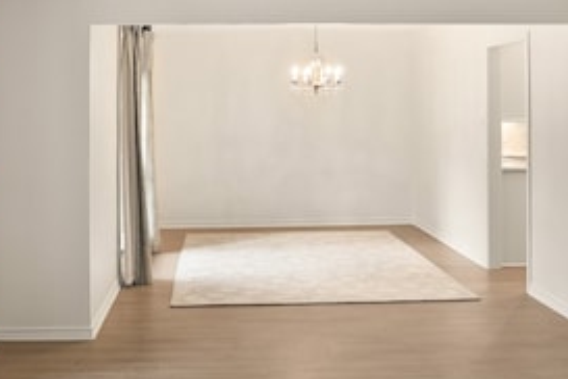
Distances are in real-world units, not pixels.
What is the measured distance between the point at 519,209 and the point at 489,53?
1.61m

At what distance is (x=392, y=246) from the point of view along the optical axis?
972 centimetres

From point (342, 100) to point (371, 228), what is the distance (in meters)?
1.81

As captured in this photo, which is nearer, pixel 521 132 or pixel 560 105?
pixel 560 105

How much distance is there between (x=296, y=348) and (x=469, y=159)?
409 cm

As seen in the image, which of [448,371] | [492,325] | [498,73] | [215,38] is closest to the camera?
[448,371]

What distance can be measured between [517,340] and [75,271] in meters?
2.94

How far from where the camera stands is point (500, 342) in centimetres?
556

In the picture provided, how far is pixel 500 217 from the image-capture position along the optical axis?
27.4ft

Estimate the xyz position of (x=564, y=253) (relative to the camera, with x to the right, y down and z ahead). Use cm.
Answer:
(209, 47, 626)

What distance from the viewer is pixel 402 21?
226 inches

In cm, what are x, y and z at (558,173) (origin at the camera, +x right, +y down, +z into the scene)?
(206, -12, 630)

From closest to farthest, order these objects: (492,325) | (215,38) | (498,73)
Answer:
(492,325), (498,73), (215,38)

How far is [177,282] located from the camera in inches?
309

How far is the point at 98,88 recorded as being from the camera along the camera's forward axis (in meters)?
6.15

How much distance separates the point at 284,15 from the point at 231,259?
13.0 feet

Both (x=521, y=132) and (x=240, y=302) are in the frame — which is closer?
(x=240, y=302)

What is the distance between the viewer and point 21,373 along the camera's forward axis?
5051 millimetres

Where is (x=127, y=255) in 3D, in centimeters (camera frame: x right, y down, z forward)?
(-137, 58, 769)

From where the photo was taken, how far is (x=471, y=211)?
8.89 m

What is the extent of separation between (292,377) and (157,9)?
251cm

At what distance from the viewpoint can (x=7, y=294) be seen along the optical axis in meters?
5.77

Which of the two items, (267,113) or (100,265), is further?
(267,113)
